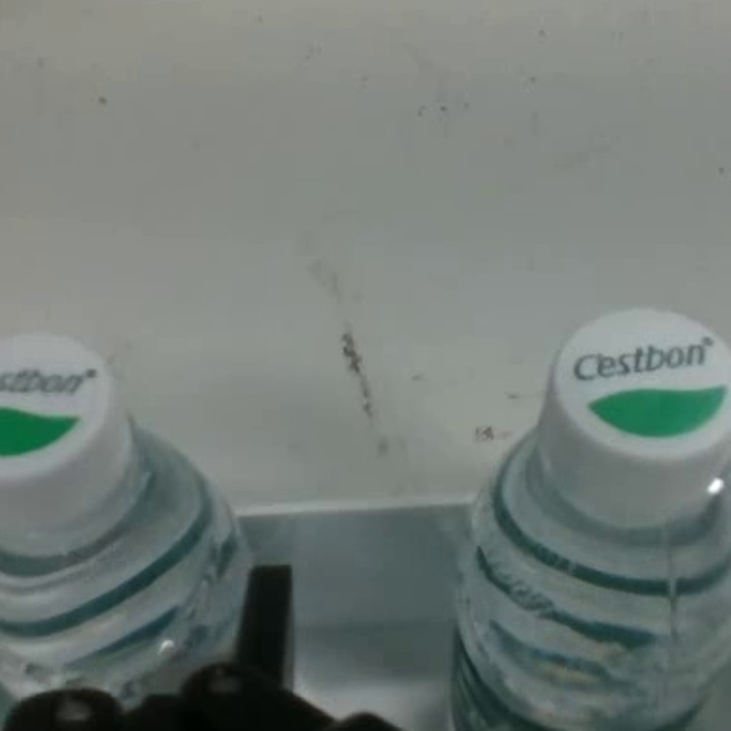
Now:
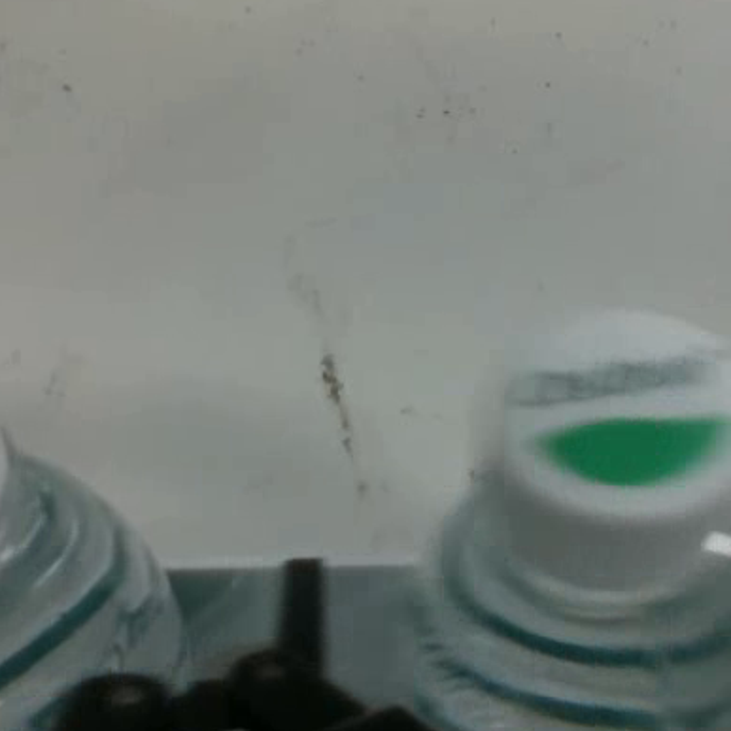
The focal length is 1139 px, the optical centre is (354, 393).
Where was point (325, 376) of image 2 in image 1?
[346, 351]
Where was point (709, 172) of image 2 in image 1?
[679, 154]
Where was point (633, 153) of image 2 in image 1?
[611, 139]
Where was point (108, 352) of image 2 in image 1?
[155, 336]
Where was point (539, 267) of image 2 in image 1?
[530, 246]
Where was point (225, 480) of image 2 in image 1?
[264, 444]
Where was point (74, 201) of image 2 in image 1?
[116, 203]
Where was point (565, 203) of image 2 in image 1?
[552, 187]
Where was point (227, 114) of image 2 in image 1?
[246, 117]
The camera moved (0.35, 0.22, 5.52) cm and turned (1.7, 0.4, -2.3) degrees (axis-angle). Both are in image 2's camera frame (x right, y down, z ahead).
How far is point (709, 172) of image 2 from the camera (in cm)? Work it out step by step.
Match in image 1: (679, 154)
Lens distortion: small
With the camera's turn undone = (679, 154) rotated by (-1.7, -0.4, 2.3) degrees = (677, 202)
Disparity in x = 677 - 709 = -32 px
Pixels from centre = 677 - 354 = 323 px
Depth = (focal length * move right - pixels from centre * move ahead) / disparity = (1139 * 0.35 - 323 * 5.52) / (-32) = (398.65 - 1782.96) / (-32) = -1384.31 / (-32) = 43.3 cm
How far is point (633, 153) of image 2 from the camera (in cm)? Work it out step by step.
Match in image 1: (611, 139)
Lens distortion: small
With the camera's turn undone = (611, 139) rotated by (-1.7, -0.4, 2.3) degrees = (610, 185)
Disparity in y = 185 - 153 = 32 px
Pixels from centre = 185 - 393 = -208 px
Depth = (focal length * move down - pixels from centre * move ahead) / disparity = (1139 * 0.22 - (-208) * 5.52) / 32 = (250.58 - (-1148.16)) / 32 = 1398.74 / 32 = 43.7 cm
